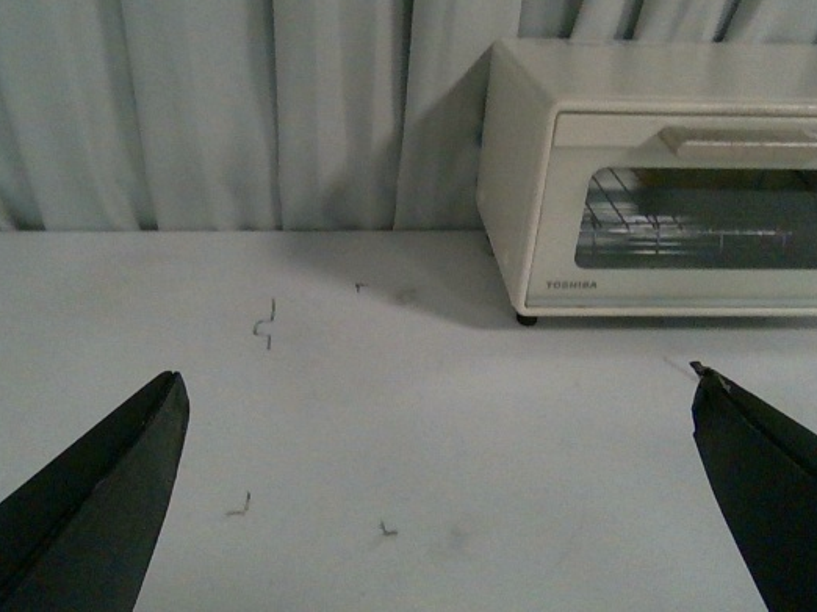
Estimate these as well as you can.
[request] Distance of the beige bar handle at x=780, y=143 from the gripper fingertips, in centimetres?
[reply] 41.7 cm
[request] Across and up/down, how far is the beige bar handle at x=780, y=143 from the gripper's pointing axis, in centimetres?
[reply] 26.4 cm to the right, then 7.8 cm down
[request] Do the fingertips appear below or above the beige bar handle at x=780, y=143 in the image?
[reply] below
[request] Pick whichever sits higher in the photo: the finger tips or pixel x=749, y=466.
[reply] the finger tips
